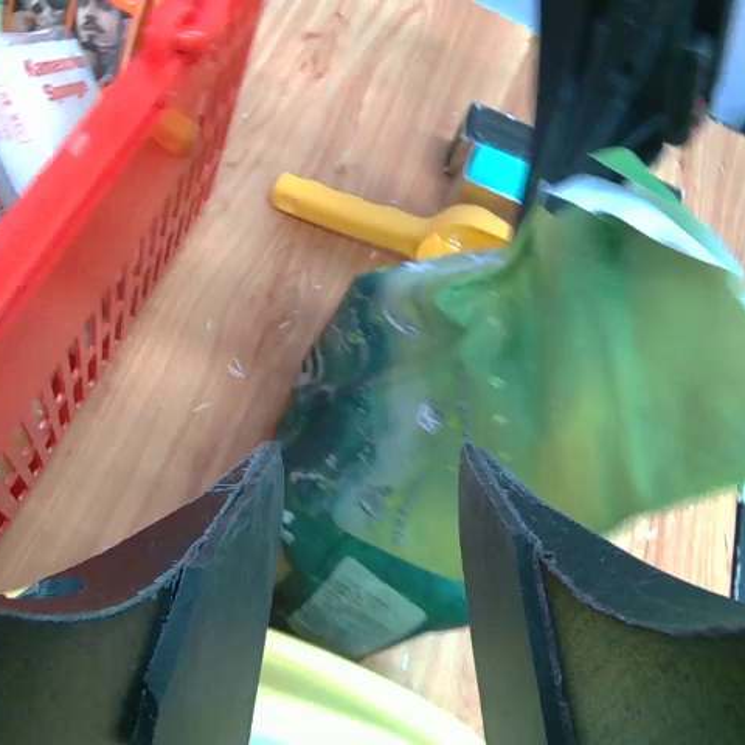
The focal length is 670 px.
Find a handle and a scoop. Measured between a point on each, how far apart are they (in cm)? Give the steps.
Handle: pixel (388, 228), depth ~ 47.3 cm
Scoop: pixel (461, 228), depth ~ 46.3 cm
Gap in the image plane ~ 5.0 cm
Depth gap = 47.3 - 46.3 = 1.0 cm
Total distance = sqrt(gap in the image plane**2 + depth gap**2) = sqrt(5.0**2 + 1.0**2) = 5.1 cm
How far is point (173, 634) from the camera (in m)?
0.068
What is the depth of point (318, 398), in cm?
31.9
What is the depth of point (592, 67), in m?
0.249
